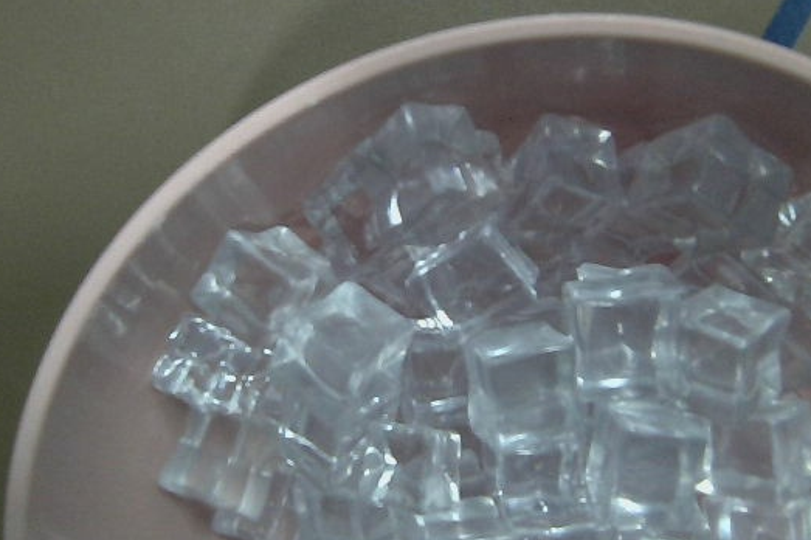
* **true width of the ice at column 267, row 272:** 2.1 cm.
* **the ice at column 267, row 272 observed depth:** 16.1 cm.
